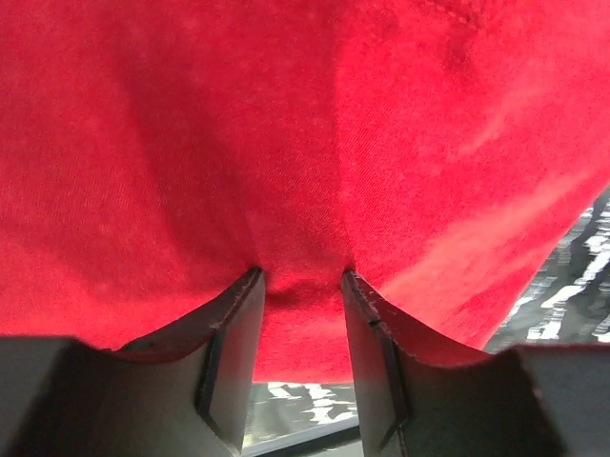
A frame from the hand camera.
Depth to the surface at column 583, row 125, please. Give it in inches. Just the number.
5.3

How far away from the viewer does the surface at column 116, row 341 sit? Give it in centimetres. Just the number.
15.0

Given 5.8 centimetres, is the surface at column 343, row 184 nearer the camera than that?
No

